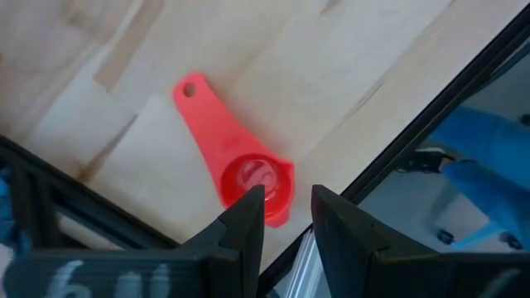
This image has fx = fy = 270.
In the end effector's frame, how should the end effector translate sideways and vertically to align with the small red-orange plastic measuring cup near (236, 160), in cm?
3.5 cm to the left; 2.4 cm down.
